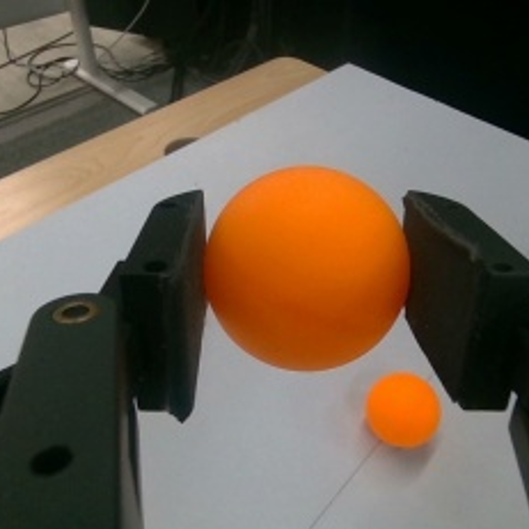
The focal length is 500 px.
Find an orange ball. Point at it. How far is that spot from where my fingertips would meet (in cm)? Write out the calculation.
Where the fingertips would meet: at (294, 253), depth ~ 10.8 cm
Orange ball: at (401, 399), depth ~ 26.0 cm
Forward = object depth - fingertip depth = 26.0 - 10.8 = 15.2 cm
Right of the fingertips ~ 6.3 cm
Down from the fingertips ~ 7.0 cm
Total distance = sqrt(forward**2 + right**2 + down**2) = sqrt(15.2**2 + 6.3**2 + 7.0**2) = 17.9 cm
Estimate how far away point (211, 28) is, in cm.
181.3
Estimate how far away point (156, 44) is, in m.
2.306
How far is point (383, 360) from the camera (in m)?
0.319
